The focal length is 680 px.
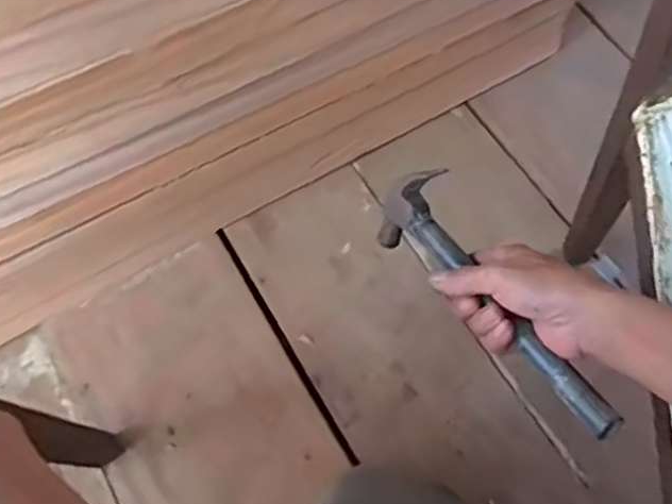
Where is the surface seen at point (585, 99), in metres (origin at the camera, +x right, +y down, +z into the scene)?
(0.394, -0.242, 1.049)

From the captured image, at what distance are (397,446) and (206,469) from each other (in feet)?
0.77

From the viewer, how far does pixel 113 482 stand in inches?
34.03

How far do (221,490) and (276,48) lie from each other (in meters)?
0.53

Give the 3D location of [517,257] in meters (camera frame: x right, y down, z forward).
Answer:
(0.130, 0.004, 0.482)

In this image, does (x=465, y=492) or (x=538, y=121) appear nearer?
(x=465, y=492)

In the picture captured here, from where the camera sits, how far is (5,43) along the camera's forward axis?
1.969 feet

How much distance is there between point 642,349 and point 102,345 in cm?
71.3

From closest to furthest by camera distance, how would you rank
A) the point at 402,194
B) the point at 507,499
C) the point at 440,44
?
1. the point at 402,194
2. the point at 507,499
3. the point at 440,44

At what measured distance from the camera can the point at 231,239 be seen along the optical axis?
1.00 meters

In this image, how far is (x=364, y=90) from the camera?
0.91 m

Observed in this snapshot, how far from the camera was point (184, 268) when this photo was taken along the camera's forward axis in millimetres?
951

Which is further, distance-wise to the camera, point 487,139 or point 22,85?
point 487,139

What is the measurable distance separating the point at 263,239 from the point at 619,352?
0.64 meters

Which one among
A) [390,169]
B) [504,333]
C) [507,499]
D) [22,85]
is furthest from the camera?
[390,169]

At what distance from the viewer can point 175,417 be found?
874mm

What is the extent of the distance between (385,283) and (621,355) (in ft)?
1.74

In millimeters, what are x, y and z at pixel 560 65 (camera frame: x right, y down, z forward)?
(359, -299, 1062)

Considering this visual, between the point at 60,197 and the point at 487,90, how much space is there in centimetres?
62.7

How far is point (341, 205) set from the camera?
1005 millimetres

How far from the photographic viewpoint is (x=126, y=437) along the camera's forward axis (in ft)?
2.87

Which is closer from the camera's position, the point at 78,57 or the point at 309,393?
the point at 78,57

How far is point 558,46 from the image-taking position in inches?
41.85
